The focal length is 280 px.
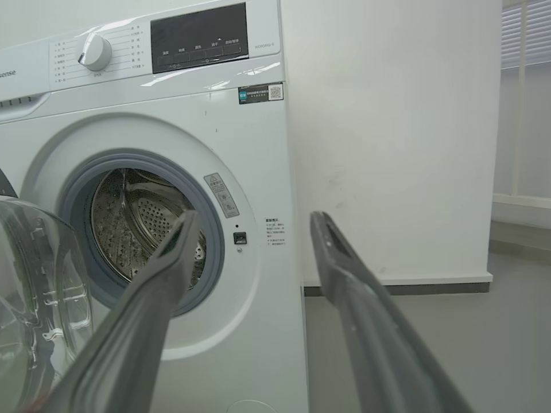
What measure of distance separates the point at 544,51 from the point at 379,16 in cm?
76.8

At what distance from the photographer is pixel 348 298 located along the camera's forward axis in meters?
0.079

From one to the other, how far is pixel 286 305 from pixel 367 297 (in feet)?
1.492

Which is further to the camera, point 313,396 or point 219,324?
point 313,396

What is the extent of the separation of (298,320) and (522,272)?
119.7cm

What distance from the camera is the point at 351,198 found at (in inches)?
41.50

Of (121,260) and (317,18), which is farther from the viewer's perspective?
(317,18)

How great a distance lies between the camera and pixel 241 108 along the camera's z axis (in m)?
0.424

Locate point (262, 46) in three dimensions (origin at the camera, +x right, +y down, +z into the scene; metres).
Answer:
(-0.020, -0.234, 0.406)

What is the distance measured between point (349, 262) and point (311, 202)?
98.8 cm

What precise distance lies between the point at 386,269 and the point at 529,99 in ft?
3.128

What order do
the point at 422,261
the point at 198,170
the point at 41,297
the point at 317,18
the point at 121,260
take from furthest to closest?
the point at 422,261
the point at 317,18
the point at 121,260
the point at 198,170
the point at 41,297

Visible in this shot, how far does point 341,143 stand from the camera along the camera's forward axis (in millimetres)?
1000

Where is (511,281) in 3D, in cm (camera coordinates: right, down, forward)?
(91.3, 29.3, 115.4)

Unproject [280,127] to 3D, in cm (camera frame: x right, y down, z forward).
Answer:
(0.7, -11.9, 42.5)

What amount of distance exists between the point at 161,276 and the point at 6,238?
1.151ft

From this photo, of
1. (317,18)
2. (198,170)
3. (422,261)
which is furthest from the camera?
(422,261)

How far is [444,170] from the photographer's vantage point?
1011mm

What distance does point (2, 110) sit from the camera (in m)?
0.450

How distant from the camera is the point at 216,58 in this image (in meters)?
0.414

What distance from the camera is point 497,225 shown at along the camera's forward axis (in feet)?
4.943

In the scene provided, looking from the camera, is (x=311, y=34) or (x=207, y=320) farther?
(x=311, y=34)

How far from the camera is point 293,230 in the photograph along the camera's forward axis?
466mm
